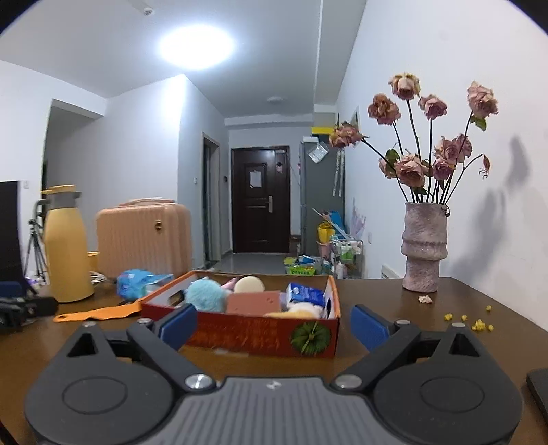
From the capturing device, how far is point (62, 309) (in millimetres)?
459

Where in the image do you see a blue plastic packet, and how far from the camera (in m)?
[137,279], 0.570 m

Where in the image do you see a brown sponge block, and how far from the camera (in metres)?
[253, 303], 0.460 metres

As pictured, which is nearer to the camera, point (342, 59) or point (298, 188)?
point (342, 59)

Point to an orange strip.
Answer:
[99, 313]

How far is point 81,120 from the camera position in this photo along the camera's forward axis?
2.782 meters

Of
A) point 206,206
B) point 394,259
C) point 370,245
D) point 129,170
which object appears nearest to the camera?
point 394,259

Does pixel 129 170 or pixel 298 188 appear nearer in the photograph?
pixel 129 170

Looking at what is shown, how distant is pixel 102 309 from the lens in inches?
19.08

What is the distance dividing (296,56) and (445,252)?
2.891 metres

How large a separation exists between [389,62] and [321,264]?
2.229 meters

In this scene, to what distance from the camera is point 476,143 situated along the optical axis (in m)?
0.545

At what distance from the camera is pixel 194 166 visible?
3.279m

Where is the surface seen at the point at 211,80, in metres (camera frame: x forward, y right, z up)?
(2.893, -0.876, 2.294)

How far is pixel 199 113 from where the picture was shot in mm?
3264

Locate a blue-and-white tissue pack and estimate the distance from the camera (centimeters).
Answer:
[305,294], 50.4 centimeters

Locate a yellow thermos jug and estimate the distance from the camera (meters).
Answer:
[66,246], 0.500 meters

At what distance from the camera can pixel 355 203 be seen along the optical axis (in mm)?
2503

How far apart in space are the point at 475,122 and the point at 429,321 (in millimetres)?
458

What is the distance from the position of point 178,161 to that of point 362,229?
7.299ft

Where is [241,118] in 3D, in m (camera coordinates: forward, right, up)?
(4.472, -0.654, 2.488)

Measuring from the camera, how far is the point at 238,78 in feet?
9.591

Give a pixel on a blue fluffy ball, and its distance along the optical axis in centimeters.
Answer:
[205, 295], 46.5 centimeters
